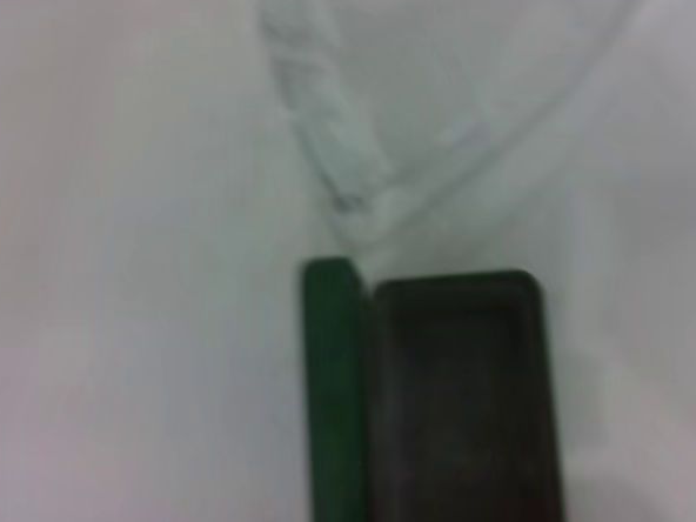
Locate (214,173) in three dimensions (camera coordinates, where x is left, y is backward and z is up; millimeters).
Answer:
(61, -327, 40)

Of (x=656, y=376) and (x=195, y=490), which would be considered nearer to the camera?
(x=656, y=376)

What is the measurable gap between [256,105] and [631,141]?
158 mm

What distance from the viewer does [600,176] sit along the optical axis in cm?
27.0

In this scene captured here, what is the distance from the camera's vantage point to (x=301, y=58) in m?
0.32

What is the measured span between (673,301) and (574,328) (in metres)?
0.03

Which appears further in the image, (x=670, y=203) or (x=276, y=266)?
(x=276, y=266)

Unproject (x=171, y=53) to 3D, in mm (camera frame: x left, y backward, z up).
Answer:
(85, -344, 100)

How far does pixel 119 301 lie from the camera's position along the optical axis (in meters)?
0.34

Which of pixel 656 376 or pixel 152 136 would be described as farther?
pixel 152 136

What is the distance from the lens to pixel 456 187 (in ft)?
0.94

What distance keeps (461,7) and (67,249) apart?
217mm

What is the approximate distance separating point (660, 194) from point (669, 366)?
6.1 cm

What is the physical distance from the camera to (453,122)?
0.29 meters

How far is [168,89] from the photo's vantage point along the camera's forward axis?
34.2 centimetres

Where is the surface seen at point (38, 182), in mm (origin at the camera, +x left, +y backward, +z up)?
(158, -365, 40)

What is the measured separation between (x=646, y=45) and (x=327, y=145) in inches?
5.09

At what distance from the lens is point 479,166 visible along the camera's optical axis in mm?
284

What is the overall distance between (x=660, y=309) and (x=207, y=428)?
0.19 m

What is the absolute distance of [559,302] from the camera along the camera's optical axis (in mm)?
269

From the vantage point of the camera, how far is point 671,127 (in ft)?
0.87
